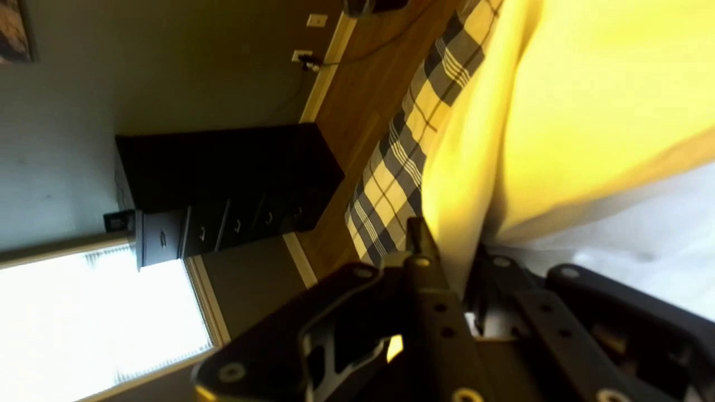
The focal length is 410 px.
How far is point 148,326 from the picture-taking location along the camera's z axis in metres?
2.563

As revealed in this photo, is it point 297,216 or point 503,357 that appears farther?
point 297,216

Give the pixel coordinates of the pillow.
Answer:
(603,95)

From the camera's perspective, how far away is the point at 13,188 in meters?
2.070

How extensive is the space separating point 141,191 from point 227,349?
222.3 cm

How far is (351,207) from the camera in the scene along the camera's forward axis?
59.12 inches

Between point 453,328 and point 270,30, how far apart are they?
2235mm

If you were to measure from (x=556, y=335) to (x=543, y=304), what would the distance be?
1.2cm

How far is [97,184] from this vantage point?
2338 millimetres

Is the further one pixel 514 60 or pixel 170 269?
pixel 170 269

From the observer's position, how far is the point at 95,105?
1927 millimetres

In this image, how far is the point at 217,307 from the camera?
2.762 m

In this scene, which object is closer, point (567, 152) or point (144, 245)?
point (567, 152)

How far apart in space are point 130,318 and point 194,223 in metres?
0.845

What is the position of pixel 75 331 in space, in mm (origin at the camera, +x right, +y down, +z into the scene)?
(-1665, 754, 2398)

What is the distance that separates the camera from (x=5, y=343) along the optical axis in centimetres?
224.8

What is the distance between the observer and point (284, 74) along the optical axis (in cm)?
236.4

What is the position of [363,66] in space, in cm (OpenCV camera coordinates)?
(2.0, -75.6, 227.7)
